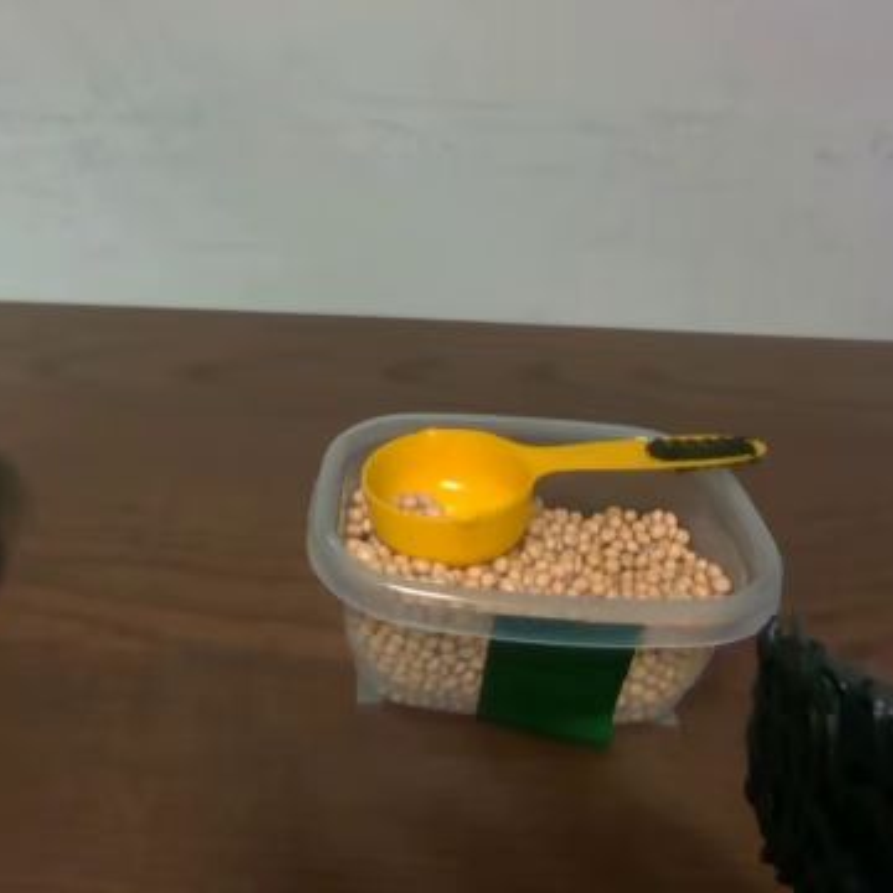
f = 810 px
range to the yellow scoop at x=472, y=470 from gripper tips - 237mm
